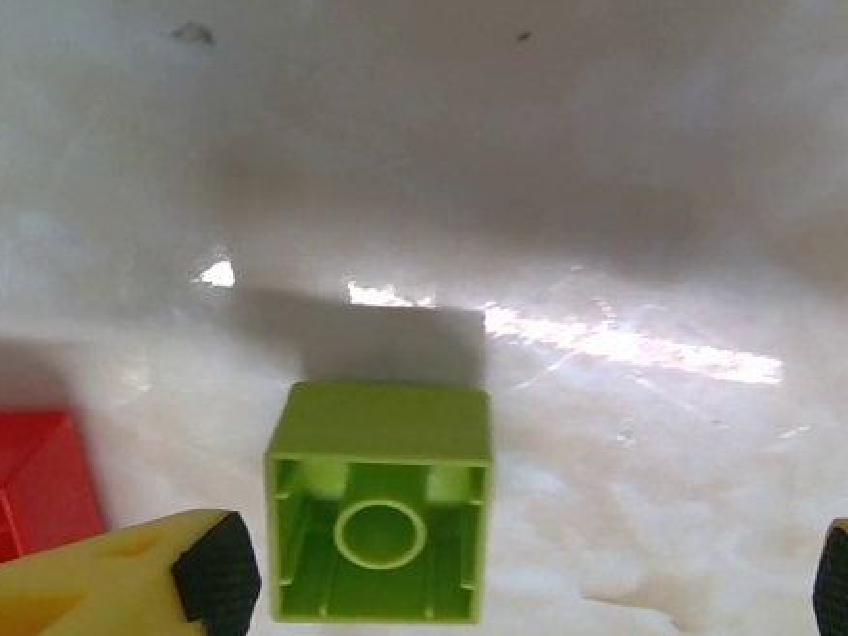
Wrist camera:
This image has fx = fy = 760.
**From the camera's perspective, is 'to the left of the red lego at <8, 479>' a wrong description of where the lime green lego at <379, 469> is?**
Yes

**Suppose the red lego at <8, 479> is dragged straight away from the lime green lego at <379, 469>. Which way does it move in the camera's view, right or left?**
Left

